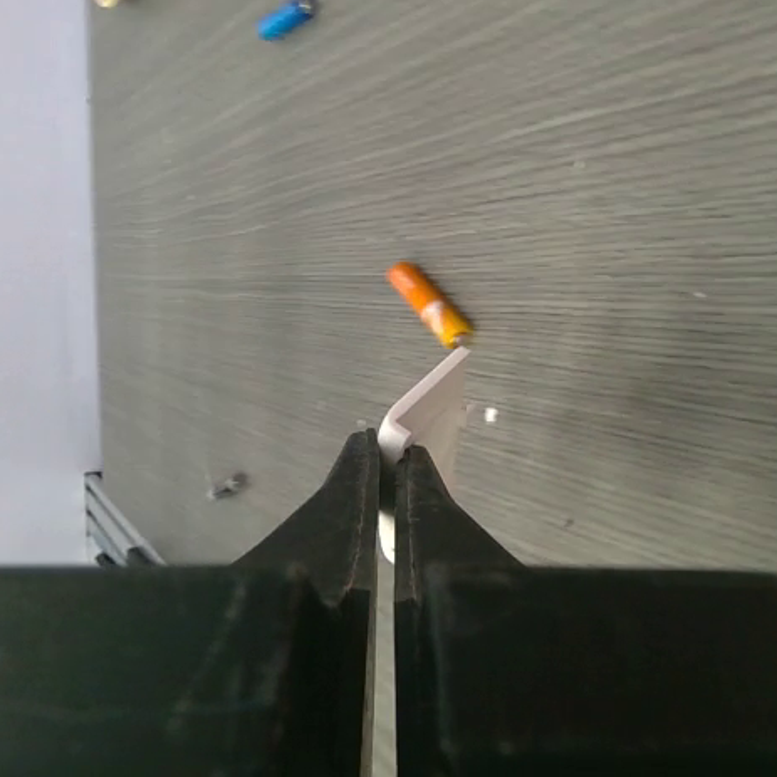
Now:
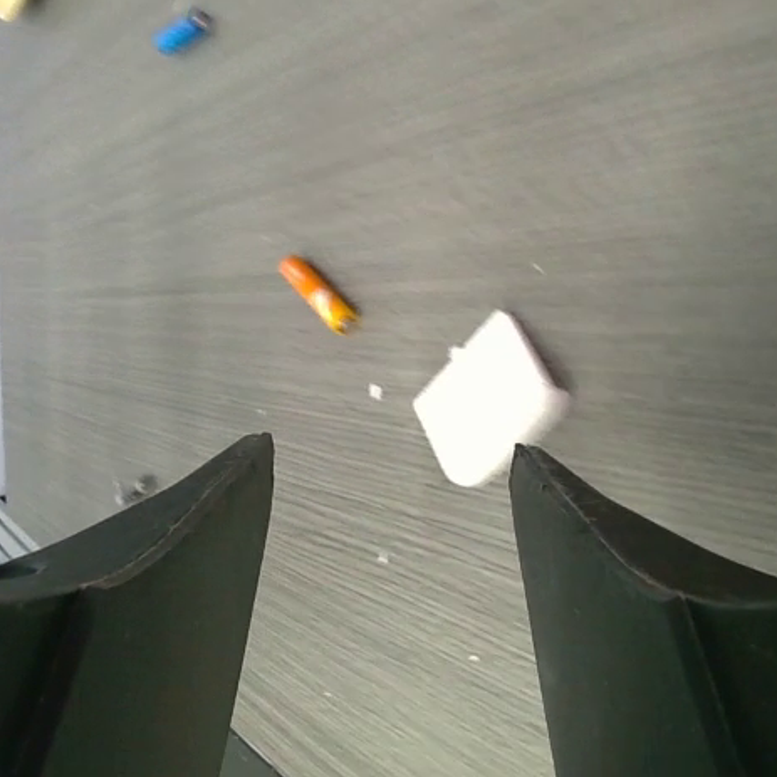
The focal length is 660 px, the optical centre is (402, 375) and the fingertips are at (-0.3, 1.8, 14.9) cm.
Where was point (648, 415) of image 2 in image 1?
out of view
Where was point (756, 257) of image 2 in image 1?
out of view
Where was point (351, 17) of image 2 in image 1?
[481, 3]
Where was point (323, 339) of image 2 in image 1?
[430, 352]
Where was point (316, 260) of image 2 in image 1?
[428, 268]
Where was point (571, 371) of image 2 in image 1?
[737, 419]
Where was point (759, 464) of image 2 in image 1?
out of view
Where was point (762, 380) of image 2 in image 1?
out of view
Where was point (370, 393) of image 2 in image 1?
[483, 416]
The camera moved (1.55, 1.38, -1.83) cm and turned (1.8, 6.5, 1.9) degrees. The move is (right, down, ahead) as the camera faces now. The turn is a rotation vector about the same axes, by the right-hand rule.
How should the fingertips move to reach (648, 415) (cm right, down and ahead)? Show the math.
In image 1: out of view, so can't triangulate
Depth ≈ 16.6 cm
Right of the camera = (x − centre x) × depth / focal length = (648 − 402) × 16.6 / 660 = 6.2 cm
Down from the camera = (y − centre y) × depth / focal length = (415 − 375) × 16.6 / 660 = 1.0 cm
From the fingertips = (right, down, depth) − fingertips = (6.2, 1.0, 16.6) − (-0.3, 1.8, 14.9) = (6.5, -0.8, 1.7) cm
Would the fingertips close on that exact spot? no
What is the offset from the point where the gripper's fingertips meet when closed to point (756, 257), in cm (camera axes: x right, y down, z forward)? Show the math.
In image 1: out of view, so can't triangulate
Depth ≈ 14.5 cm
Right of the camera = (x − centre x) × depth / focal length = (756 − 402) × 14.5 / 660 = 7.8 cm
Down from the camera = (y − centre y) × depth / focal length = (257 − 375) × 14.5 / 660 = -2.6 cm
From the fingertips = (right, down, depth) − fingertips = (7.8, -2.6, 14.5) − (-0.3, 1.8, 14.9) = (8.1, -4.4, -0.4) cm
Would the fingertips close on that exact spot? no
